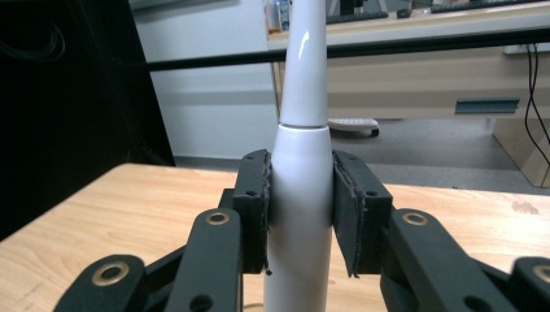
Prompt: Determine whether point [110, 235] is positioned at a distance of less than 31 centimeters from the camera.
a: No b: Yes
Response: a

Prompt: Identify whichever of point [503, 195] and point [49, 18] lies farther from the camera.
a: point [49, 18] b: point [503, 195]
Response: a

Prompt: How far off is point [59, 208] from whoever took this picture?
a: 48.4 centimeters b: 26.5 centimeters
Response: a

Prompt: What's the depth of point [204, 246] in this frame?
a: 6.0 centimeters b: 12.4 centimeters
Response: a

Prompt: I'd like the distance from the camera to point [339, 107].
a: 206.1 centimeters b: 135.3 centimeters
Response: b

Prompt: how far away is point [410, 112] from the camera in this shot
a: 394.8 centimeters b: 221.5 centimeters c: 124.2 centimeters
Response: c

